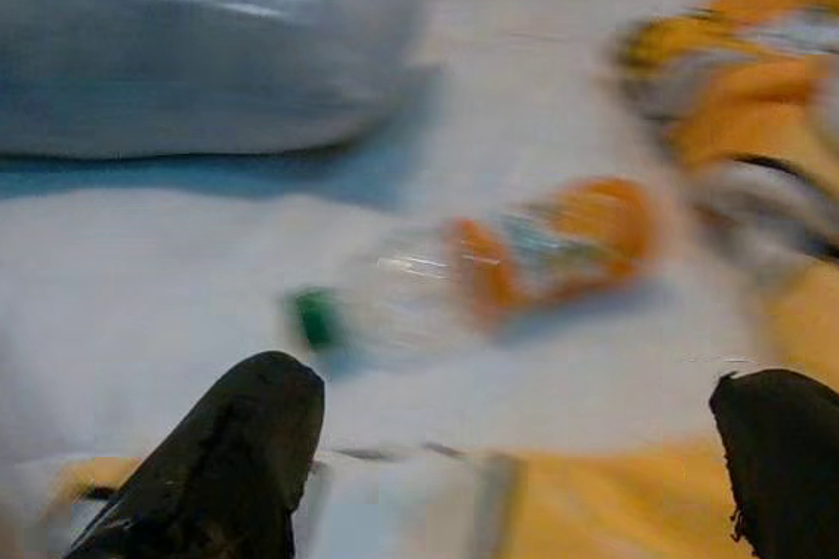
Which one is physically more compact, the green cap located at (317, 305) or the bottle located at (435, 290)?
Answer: The green cap.
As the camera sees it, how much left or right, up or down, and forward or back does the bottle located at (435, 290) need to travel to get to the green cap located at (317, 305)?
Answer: 0.051 m left, 0.009 m down, 0.029 m back.
